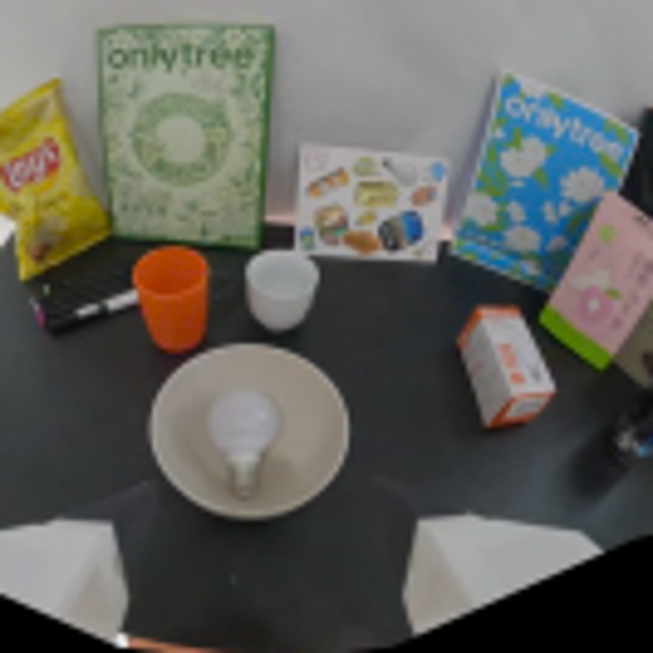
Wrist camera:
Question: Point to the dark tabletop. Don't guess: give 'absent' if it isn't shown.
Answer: (2, 414)

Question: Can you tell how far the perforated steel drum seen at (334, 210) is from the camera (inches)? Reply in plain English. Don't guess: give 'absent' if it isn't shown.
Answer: absent

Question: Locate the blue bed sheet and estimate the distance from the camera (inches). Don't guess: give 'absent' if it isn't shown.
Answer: absent

